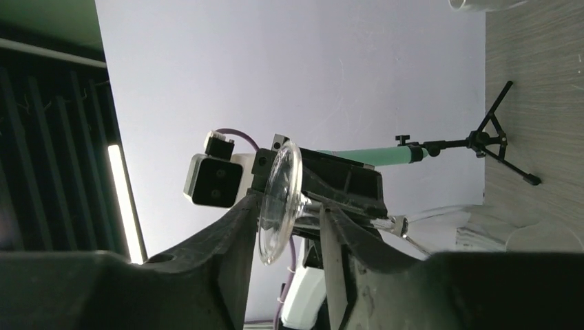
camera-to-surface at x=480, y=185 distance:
758 millimeters
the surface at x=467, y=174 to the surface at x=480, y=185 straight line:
43 millimeters
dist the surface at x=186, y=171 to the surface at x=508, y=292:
858 millimeters
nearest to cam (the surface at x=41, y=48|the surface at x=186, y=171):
the surface at x=186, y=171
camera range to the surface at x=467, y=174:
757 millimeters
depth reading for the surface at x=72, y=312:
30 millimeters
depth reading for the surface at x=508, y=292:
31 millimeters
